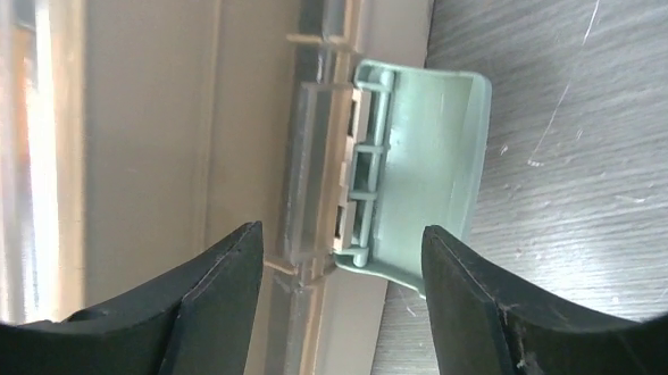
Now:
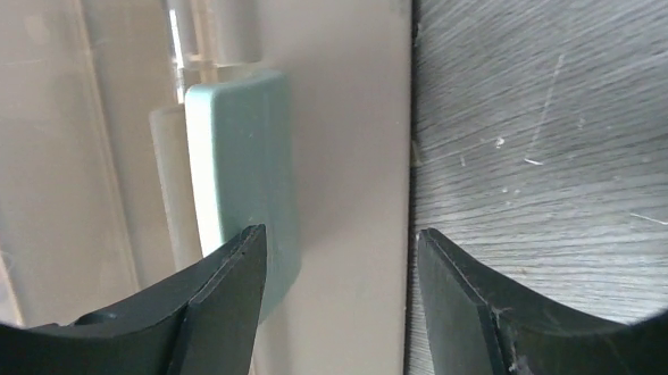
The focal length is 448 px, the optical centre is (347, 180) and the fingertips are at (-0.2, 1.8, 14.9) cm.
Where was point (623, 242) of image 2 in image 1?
[607, 217]
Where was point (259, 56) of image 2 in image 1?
[368, 49]
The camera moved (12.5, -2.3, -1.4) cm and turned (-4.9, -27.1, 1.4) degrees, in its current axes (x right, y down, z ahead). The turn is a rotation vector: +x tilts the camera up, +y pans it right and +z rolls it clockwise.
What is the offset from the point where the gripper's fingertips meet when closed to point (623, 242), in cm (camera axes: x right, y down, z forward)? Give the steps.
Same point in image 1: (607, 217)
Lens distortion: small
Corrected for the turn = (607, 217) rotated by (4.9, 27.1, -1.4) degrees = (1041, 174)
Shift in x = 1041 - 623 = 418 px
Pixels from centre = 1041 - 347 = 694 px
Depth = (focal length * move right - pixels from centre * move ahead) / shift = (448 * 12.5 - 694 * (-1.4)) / 418 = (5600 - (-971.6)) / 418 = 6571.6 / 418 = 15.7 cm
Right of the camera = (x - centre x) * depth / focal length = (623 - 347) * 15.7 / 448 = 9.7 cm
Down from the camera = (y - centre y) * depth / focal length = (242 - 180) * 15.7 / 448 = 2.2 cm
From the fingertips = (right, down, depth) - fingertips = (9.7, 2.2, 15.7) - (-0.2, 1.8, 14.9) = (9.9, 0.4, 0.8) cm
Is that point where the fingertips would close? no
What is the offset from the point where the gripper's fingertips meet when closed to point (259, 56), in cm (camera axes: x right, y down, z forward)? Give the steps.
Same point in image 1: (368, 49)
Lens distortion: small
Corrected for the turn = (368, 49) rotated by (4.9, 27.1, -1.4) degrees = (604, -22)
Shift in x = 604 - 259 = 345 px
Pixels from centre = 604 - 347 = 257 px
Depth = (focal length * move right - pixels from centre * move ahead) / shift = (448 * 12.5 - 257 * (-1.4)) / 345 = (5600 - (-359.8)) / 345 = 5959.8 / 345 = 17.3 cm
Right of the camera = (x - centre x) * depth / focal length = (259 - 347) * 17.3 / 448 = -3.4 cm
Down from the camera = (y - centre y) * depth / focal length = (56 - 180) * 17.3 / 448 = -4.8 cm
From the fingertips = (right, down, depth) - fingertips = (-3.4, -4.8, 17.3) - (-0.2, 1.8, 14.9) = (-3.2, -6.6, 2.4) cm
Is that point where the fingertips would close? no
